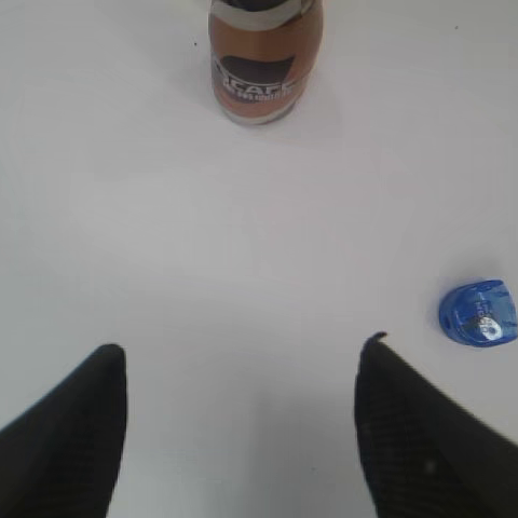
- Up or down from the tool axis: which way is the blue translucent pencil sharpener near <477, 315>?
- Down
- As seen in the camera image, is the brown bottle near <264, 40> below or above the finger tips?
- Above
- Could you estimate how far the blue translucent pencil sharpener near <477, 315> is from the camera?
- 304 mm
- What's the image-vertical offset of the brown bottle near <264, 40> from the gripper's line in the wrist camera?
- Up 71 mm
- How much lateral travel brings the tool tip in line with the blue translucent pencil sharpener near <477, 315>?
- Right 136 mm
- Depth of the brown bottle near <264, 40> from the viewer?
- 237 mm
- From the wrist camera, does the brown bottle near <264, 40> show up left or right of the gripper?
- Right
